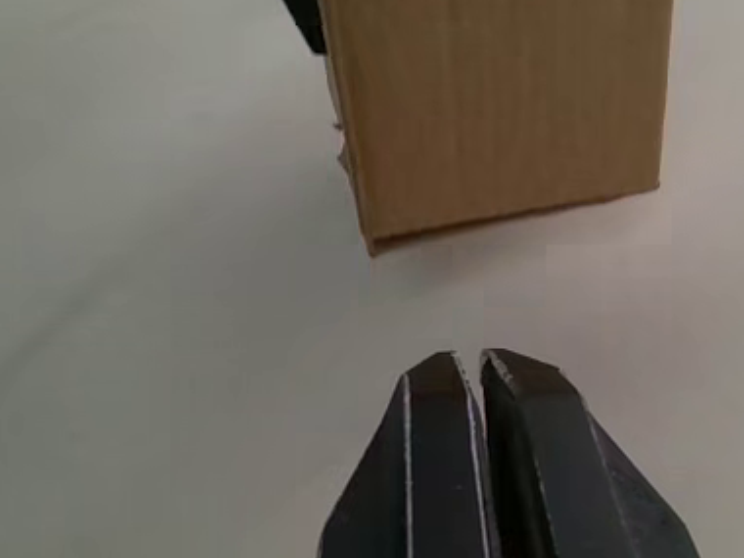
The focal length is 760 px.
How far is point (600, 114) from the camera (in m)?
0.162
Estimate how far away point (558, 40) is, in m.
0.149
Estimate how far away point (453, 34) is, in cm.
14.5
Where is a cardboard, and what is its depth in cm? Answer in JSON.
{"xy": [496, 0], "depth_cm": 14.1}
